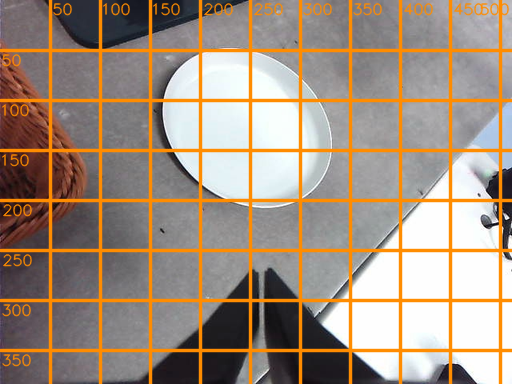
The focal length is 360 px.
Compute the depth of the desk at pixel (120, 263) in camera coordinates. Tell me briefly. Approximately 305 millimeters.
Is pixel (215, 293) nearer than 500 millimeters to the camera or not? Yes.
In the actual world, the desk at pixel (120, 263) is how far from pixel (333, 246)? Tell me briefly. The distance is about 213 millimeters.
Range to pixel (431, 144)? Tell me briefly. Depth: 503 millimeters.
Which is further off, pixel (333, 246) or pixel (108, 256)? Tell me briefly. Farther: pixel (333, 246)
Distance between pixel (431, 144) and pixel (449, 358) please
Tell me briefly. Somewhere around 270 millimeters.
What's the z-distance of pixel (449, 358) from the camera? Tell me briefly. I'd say 392 millimeters.
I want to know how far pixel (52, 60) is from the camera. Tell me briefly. Looks like 343 millimeters.
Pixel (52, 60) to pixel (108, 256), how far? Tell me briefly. It's about 194 millimeters.
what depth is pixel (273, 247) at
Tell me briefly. Approximately 362 millimeters.
